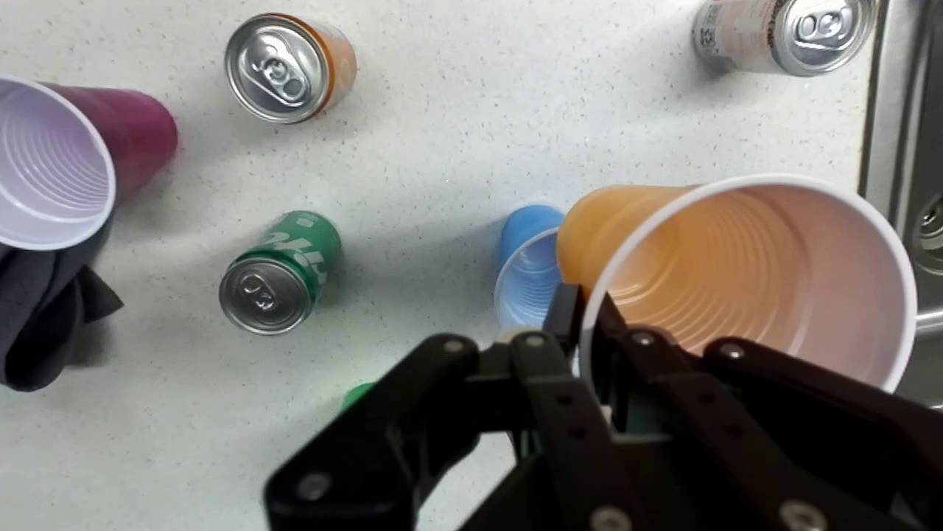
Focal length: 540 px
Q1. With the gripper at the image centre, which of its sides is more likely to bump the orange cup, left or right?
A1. Right.

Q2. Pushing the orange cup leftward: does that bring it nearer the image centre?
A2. Yes.

